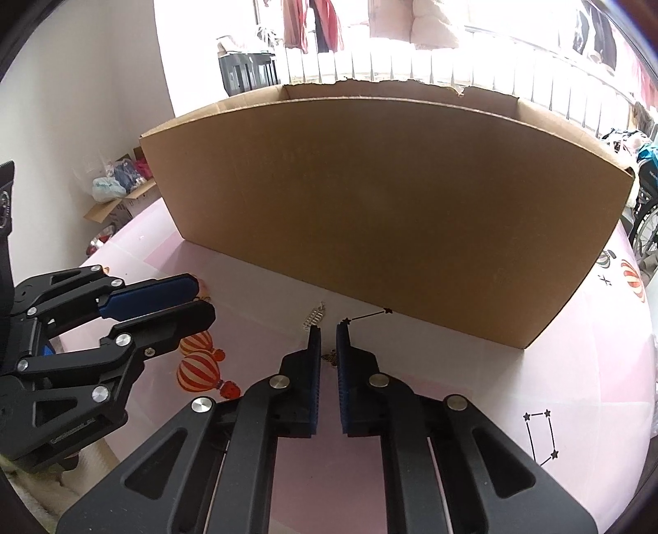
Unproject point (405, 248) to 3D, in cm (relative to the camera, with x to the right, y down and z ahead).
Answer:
(3.4, -1.0, 10.4)

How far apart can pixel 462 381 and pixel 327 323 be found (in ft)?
0.268

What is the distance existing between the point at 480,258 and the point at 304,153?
0.268ft

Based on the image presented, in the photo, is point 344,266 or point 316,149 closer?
point 316,149

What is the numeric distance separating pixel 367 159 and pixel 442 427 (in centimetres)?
9.1

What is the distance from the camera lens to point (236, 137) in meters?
0.100

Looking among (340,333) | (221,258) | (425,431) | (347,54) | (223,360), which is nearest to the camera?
(425,431)

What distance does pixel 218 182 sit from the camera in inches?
5.14

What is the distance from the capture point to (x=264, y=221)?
13.7 cm

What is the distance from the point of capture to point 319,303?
15.4 centimetres

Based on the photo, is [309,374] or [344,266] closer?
[309,374]

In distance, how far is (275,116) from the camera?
0.083m

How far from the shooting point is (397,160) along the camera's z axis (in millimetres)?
77

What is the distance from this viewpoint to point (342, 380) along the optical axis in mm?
83

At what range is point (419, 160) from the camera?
0.073m

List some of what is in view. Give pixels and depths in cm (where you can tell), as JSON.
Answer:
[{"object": "cardboard box", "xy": [370, 205], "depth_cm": 9.7}, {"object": "butterfly charm", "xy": [330, 357], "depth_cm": 12.8}, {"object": "desk", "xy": [452, 390]}]

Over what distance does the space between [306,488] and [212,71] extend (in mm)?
1263

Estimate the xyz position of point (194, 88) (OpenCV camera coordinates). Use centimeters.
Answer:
(-53.3, -74.6, 72.3)
